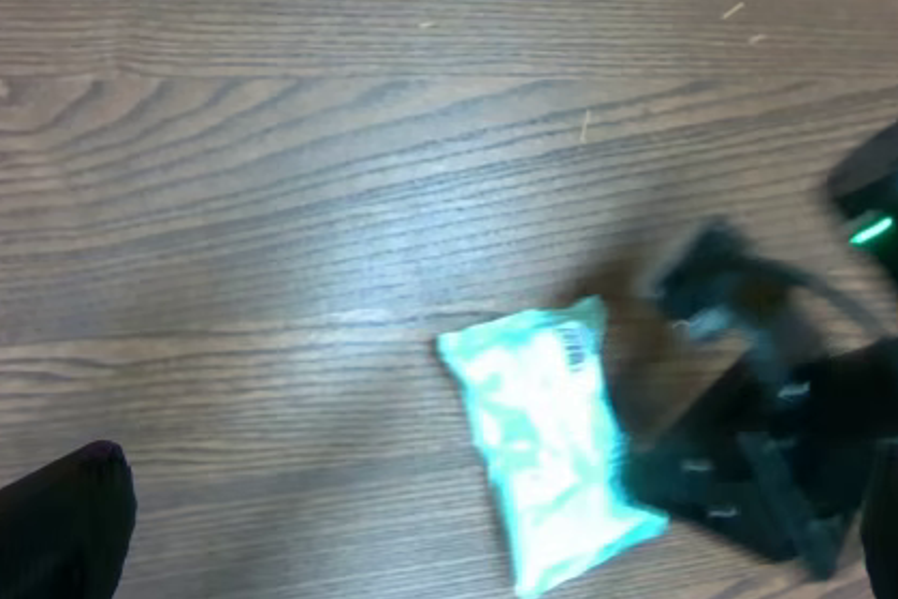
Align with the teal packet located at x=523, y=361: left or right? right
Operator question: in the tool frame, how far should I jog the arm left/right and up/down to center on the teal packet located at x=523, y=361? right: 0.7 inches / down: 5.5 inches
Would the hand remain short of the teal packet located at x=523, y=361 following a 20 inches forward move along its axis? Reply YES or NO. NO
